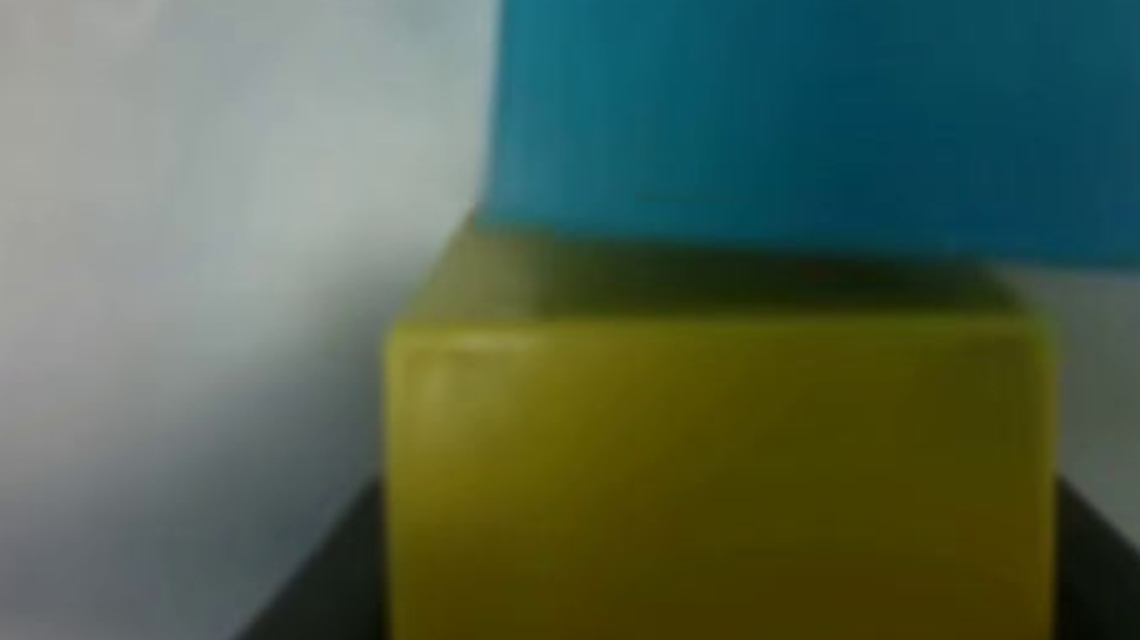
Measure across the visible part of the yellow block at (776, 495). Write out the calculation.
Actual span ≈ 4.3 cm
Edges: (388, 495), (1053, 495)
Span in the image = 1053 − 388 = 665 px
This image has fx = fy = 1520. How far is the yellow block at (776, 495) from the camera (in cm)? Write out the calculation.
Distance from the camera = focal length × actual span / span in the image = 1520 × 4.3 / 665 = 9.8 cm
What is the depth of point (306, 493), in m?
0.13
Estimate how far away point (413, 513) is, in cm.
9.7
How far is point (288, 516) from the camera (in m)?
0.11
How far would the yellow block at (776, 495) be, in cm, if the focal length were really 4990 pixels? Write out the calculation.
Distance from the camera = focal length × actual span / span in the image = 4990 × 4.3 / 665 = 32.3 cm
